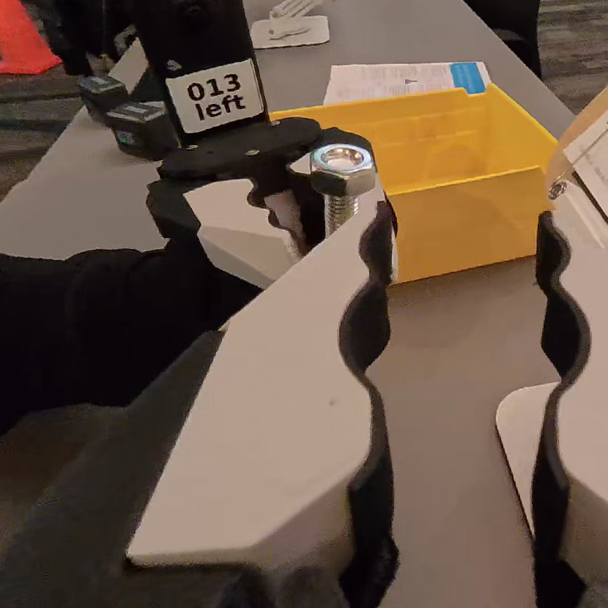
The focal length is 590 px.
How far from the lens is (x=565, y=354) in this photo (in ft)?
0.317

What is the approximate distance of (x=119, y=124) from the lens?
870 millimetres

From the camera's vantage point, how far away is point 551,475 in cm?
6.8

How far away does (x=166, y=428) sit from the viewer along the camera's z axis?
0.280 ft

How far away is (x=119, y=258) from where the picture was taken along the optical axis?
0.411m

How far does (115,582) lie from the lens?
6.9cm

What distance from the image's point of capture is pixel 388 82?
1001 mm

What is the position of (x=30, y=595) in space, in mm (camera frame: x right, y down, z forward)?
(-25, 29, 70)

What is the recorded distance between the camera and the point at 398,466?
39.2 cm

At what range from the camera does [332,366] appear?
0.090m
